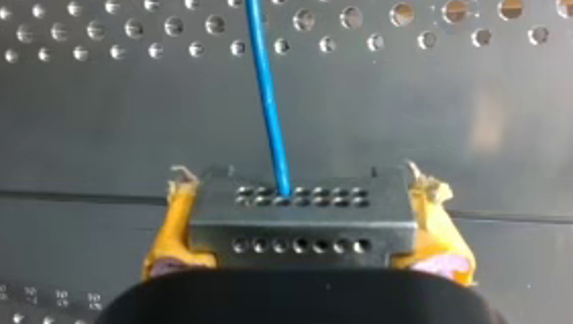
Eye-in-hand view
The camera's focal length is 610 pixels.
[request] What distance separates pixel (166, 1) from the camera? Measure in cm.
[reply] 28.1 cm.
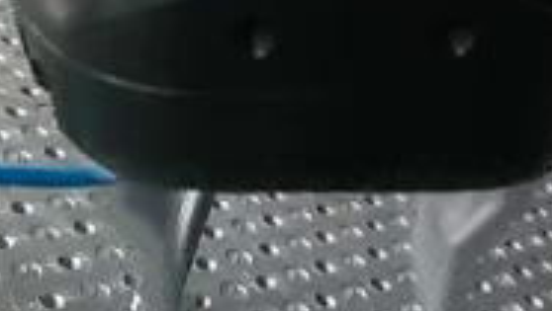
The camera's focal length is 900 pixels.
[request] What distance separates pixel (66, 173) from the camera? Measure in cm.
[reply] 30.0 cm.
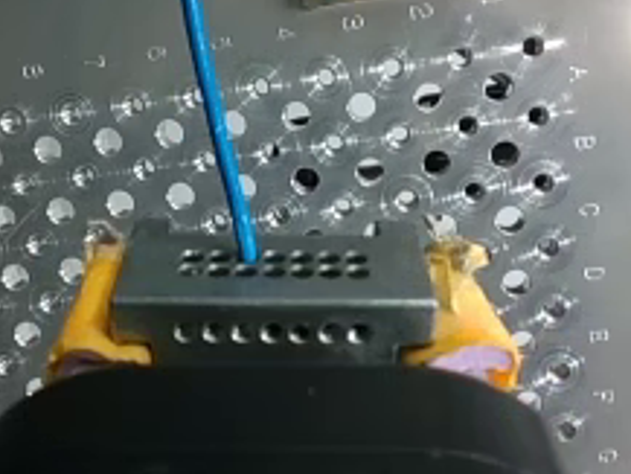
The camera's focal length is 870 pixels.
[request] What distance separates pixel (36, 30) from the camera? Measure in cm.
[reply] 27.0 cm.
